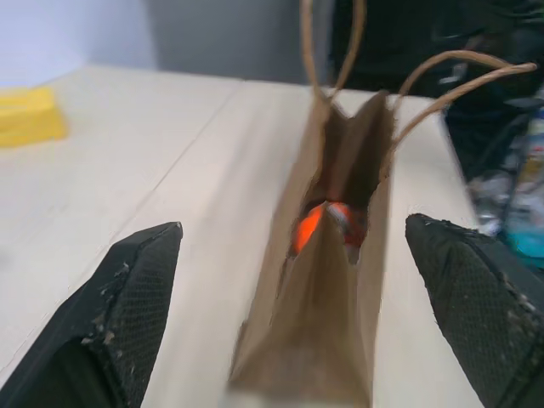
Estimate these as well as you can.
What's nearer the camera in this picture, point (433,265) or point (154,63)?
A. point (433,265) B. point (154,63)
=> A
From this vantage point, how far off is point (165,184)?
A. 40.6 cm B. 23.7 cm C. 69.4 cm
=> A
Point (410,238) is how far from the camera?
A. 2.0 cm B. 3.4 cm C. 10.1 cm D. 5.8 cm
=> C
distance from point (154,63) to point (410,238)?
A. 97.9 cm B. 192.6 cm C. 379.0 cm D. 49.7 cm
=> A
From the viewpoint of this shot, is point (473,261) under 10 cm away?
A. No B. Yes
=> B
